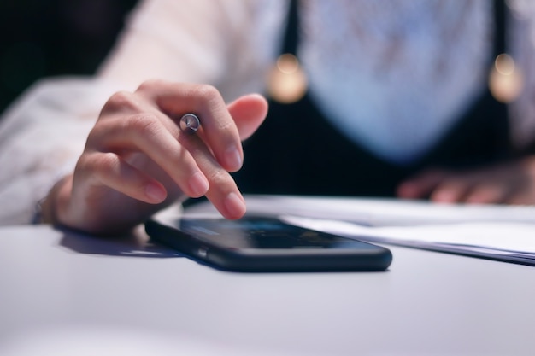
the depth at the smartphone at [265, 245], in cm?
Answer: The smartphone at [265, 245] sits about 45.9 cm away.
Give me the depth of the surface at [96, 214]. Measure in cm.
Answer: Maybe 54.3 cm.
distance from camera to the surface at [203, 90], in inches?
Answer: Roughly 20.2 in from the viewpoint.
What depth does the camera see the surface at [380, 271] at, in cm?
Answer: About 45.5 cm from the camera.
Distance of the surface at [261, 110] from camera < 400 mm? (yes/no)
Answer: no
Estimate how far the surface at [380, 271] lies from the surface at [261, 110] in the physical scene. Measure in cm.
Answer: Approximately 13.0 cm.
